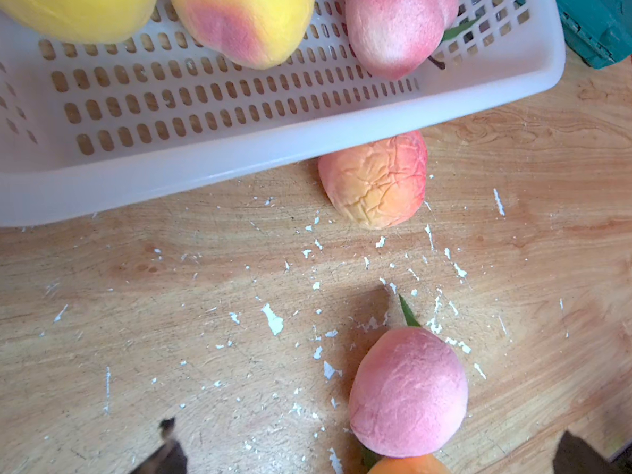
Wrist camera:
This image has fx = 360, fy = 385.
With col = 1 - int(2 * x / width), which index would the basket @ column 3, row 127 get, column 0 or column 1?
column 1
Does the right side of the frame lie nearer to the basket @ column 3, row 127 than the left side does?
no
